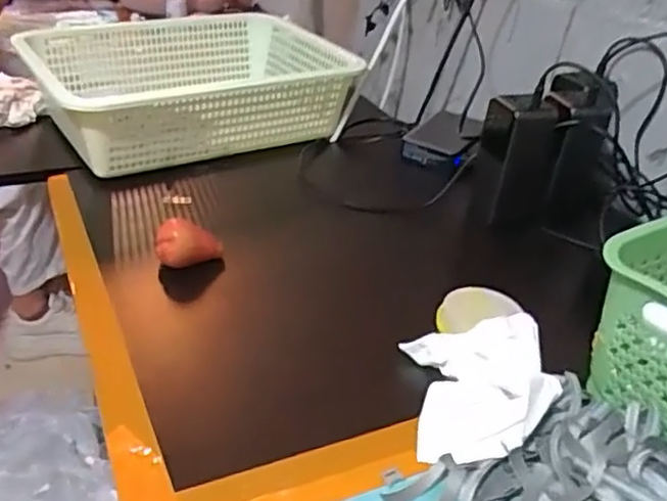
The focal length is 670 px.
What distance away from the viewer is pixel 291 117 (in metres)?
0.80

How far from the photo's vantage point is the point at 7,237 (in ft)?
4.20

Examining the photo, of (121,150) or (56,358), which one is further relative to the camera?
(56,358)

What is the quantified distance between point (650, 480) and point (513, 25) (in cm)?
59.3

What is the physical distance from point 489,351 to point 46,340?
126.5cm

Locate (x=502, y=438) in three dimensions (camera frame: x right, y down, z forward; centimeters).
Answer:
(11.2, 12.5, 45.3)

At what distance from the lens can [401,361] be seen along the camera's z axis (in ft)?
1.80

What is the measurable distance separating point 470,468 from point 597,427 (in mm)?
86

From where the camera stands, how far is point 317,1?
121.0 cm

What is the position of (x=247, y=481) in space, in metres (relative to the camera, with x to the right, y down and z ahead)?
(-0.055, 0.148, 0.425)

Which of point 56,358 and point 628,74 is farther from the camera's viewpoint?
point 56,358

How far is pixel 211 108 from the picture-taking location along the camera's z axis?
2.412 ft

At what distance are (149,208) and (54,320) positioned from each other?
0.92 metres

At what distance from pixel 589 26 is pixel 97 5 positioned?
908 millimetres

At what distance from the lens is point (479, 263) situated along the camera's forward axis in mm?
696

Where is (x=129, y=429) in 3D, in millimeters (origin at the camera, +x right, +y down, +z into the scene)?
(-140, 123, 447)

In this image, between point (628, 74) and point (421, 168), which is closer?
point (628, 74)

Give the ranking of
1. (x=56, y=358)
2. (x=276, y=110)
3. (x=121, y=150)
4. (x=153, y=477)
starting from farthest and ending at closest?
(x=56, y=358), (x=276, y=110), (x=121, y=150), (x=153, y=477)

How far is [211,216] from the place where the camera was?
699 millimetres

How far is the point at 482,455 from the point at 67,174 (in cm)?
52.6

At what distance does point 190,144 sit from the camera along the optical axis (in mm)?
760

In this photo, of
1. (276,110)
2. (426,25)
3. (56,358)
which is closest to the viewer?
(276,110)

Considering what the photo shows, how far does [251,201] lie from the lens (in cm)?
74.5
